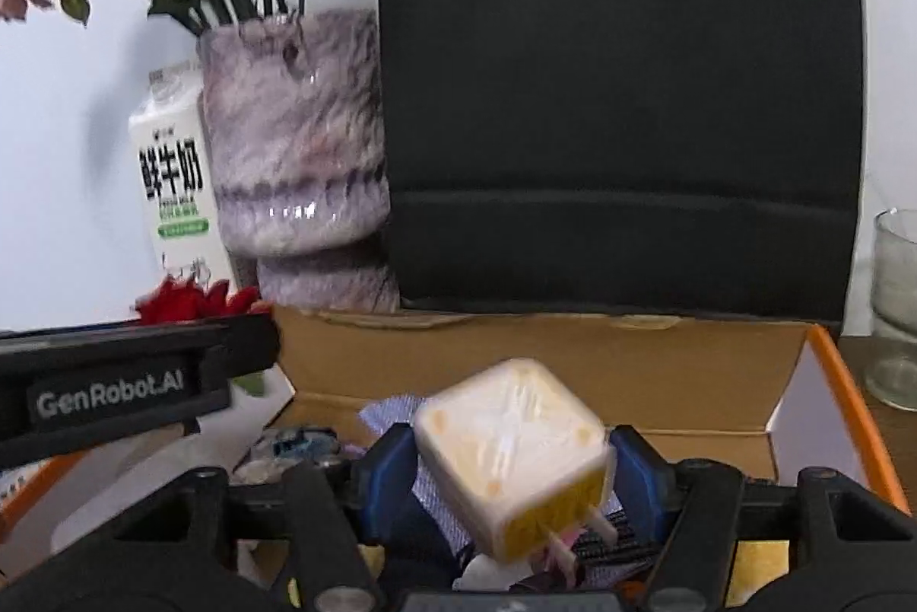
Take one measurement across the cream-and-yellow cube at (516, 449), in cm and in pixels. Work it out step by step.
Physical size ≈ 4.2 cm
Opposite edges: (475, 377), (563, 530)
Size in pixels = √((563 - 475)² + (530 - 377)²) = 177 px
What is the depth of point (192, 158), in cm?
35.8
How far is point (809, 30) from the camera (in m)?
0.218
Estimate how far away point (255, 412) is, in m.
0.315
